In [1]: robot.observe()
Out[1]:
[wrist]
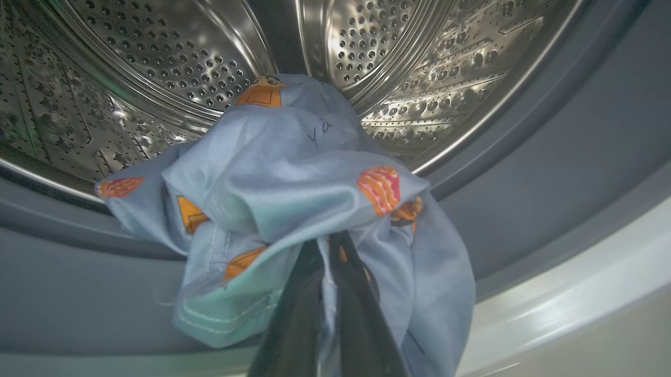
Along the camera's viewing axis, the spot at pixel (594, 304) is 0.121 m out.
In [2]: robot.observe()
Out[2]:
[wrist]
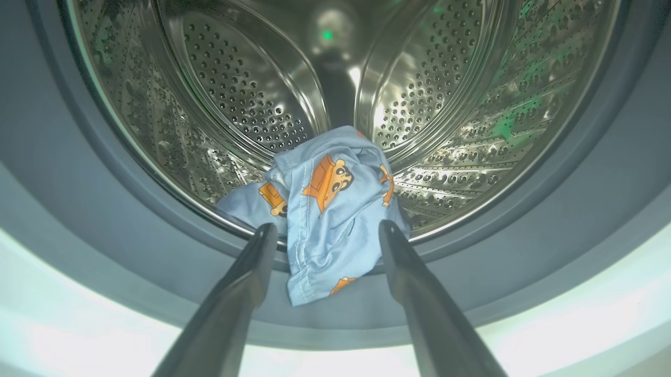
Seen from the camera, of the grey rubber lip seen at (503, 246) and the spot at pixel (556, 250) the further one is the grey rubber lip seen at (503, 246).
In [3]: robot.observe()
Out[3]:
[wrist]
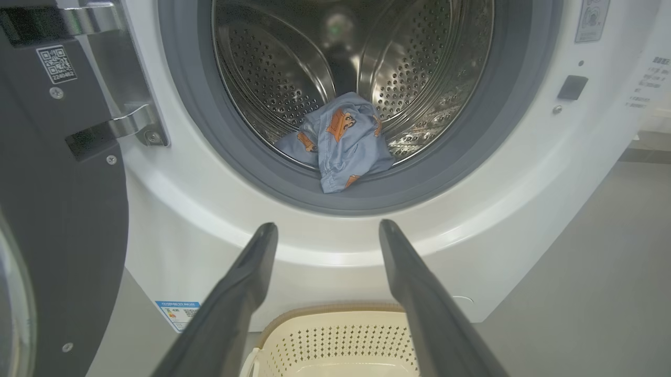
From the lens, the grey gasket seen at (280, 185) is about 0.269 m away.
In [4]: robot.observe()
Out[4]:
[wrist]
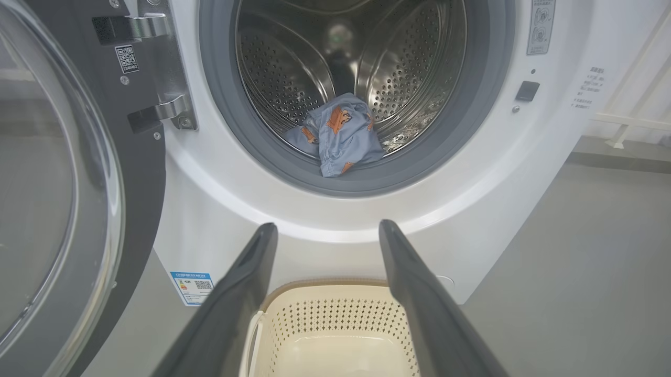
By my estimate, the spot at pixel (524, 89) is 0.280 m from the camera.
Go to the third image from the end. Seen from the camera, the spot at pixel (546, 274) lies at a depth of 0.140 m.
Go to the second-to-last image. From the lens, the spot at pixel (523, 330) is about 0.462 m away.
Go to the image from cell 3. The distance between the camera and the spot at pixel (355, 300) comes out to 0.373 m.
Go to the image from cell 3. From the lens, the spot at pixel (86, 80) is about 0.157 m away.
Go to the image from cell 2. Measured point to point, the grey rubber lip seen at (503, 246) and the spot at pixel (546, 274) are 0.028 m apart.
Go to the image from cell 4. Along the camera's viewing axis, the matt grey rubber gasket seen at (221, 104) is 0.270 m out.
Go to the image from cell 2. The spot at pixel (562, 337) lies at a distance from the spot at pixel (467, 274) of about 0.080 m.
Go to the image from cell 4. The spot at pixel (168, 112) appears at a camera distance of 0.245 m.
